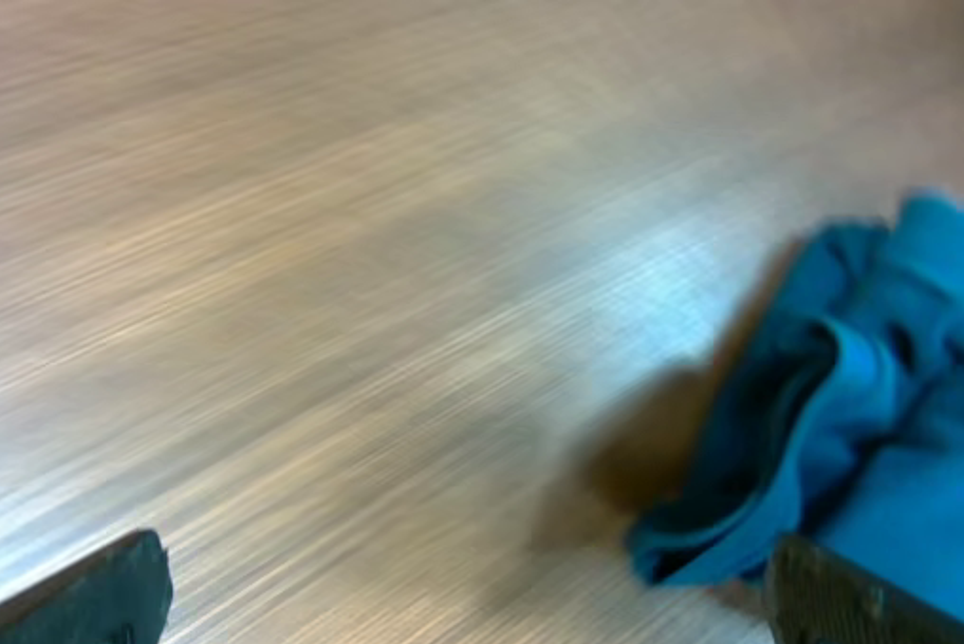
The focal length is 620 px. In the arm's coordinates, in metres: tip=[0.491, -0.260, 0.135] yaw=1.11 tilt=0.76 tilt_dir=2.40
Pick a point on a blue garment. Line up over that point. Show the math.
Blue garment: at (890, 439)
Going straight down, the gripper lands at: (369, 529)
Gap right in the picture ≈ 0.172 m
Gap up in the picture ≈ 0.033 m
Picture right, in the arm's axes = (cos(yaw), sin(yaw)) = (cos(1.11), sin(1.11)) = (0.445, 0.896)
Picture up, in the arm's axes = (-sin(yaw), cos(yaw)) = (-0.896, 0.445)
Move = gap right × picture right + gap up × picture up = 0.172 × (0.445, 0.896) + 0.033 × (-0.896, 0.445) = (0.047, 0.169) m
New position = tip + move = (0.491, -0.260) + (0.047, 0.169) = (0.538, -0.091) m
Length of the move = √(0.047² + 0.169²) = 0.175 m
Lined up before the move (within 0.02 m)? 0.175 ≥ 0.02, so no
